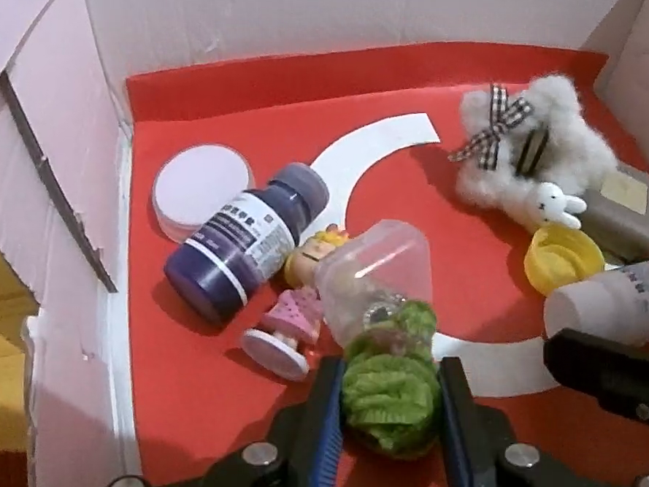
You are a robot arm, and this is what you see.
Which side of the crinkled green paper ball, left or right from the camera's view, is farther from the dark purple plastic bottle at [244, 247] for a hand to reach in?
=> right
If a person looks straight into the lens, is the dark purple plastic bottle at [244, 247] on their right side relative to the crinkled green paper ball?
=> yes
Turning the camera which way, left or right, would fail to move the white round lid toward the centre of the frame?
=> right
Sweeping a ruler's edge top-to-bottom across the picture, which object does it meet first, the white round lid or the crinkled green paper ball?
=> the white round lid
